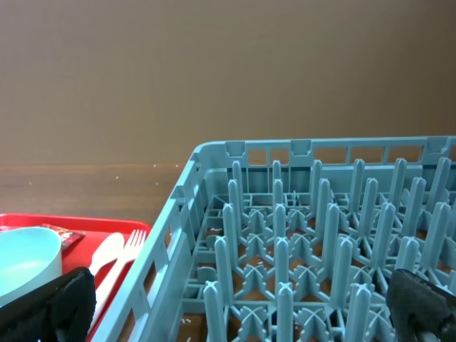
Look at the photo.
In a per-half count of items, which half's total, left or right, does the fork at [116, 270] not add to?
A) right
B) left
A
Which side should I shove the fork at [116, 270] from, right or left, so it slides out of the frame across the more distant side edge?
A) left
B) right
A
